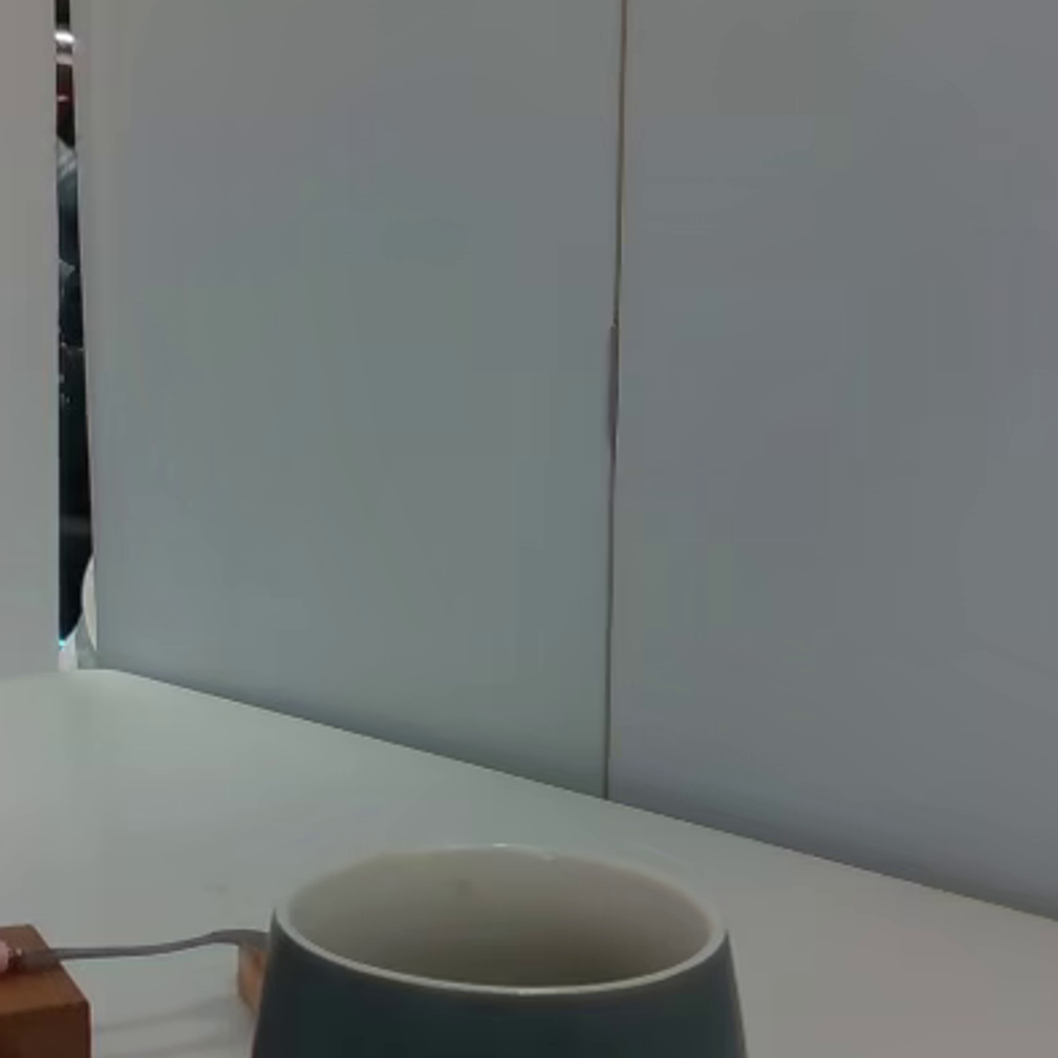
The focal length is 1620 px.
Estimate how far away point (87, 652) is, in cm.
104.3
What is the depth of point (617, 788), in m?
0.714
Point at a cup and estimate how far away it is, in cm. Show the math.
Location: (499, 1040)
Edges: (255, 1037), (740, 1037)
Apparent span = 740 - 255 = 485 px
Real span ≈ 8.3 cm
Distance = focal length * real span / apparent span = 1620 * 8.3 / 485 = 27.7 cm
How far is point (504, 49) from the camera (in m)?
0.723
